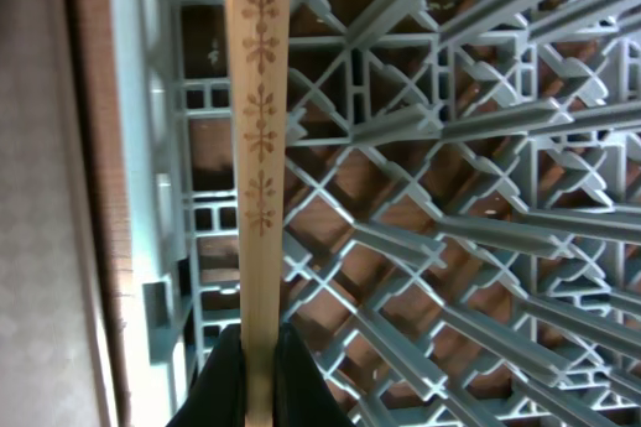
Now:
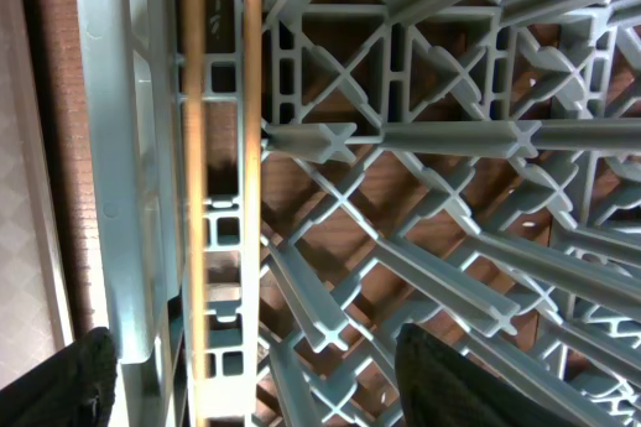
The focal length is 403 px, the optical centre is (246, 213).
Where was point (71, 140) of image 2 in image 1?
[102, 151]
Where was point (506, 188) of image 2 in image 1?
[465, 182]
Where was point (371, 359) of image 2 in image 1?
[357, 331]
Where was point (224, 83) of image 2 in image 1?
[222, 101]
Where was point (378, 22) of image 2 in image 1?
[340, 49]
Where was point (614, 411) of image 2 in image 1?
[590, 383]
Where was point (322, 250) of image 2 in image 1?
[309, 237]
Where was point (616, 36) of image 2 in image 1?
[538, 51]
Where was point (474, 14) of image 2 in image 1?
[418, 39]
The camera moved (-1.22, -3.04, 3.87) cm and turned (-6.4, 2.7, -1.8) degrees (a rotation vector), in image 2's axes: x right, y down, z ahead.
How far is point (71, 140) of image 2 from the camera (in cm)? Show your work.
In image 1: (102, 151)
Lens distortion: small
Without the rotation = (102, 151) rotated by (6.4, -2.7, 1.8) degrees = (79, 97)
Disparity in y = 97 − 140 = -43 px
Pixels from centre = 97 − 213 = -116 px
Depth = (focal length × move down − pixels from centre × move ahead) / disparity = (403 × (-3.04) − (-116) × 3.87) / (-43) = (-1225.12 − (-448.92)) / (-43) = -776.2 / (-43) = 18.1 cm
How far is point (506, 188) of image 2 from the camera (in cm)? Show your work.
In image 1: (465, 182)
Lens distortion: small
Without the rotation = (465, 182) rotated by (6.4, -2.7, 1.8) degrees = (445, 144)
Disparity in x = 445 − 506 = -61 px
Pixels from centre = 445 − 246 = 199 px
Depth = (focal length × move right − pixels from centre × move ahead) / disparity = (403 × (-1.22) − 199 × 3.87) / (-61) = (-491.66 − 770.13) / (-61) = -1261.79 / (-61) = 20.7 cm
